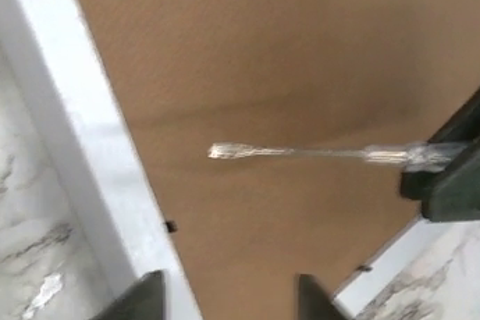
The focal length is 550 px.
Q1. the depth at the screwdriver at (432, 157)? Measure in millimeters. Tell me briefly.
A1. About 184mm.

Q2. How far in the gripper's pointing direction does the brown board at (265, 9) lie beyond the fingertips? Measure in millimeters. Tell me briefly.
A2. 133mm forward.

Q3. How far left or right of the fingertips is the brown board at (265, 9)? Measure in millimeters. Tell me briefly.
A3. Just about 11mm to the right.

